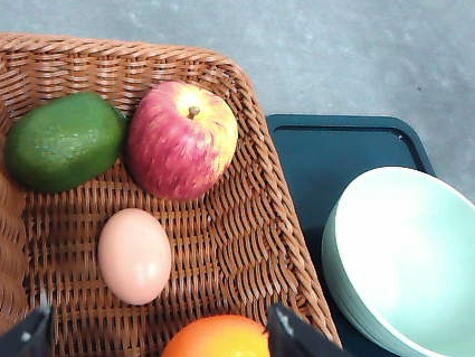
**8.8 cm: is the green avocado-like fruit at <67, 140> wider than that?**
No

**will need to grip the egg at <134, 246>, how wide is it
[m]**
0.043

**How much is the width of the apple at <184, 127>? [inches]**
2.7

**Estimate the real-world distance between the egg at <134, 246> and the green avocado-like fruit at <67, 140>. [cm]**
7.4

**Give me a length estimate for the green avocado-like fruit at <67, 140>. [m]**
0.078

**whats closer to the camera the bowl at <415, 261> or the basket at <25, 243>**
basket

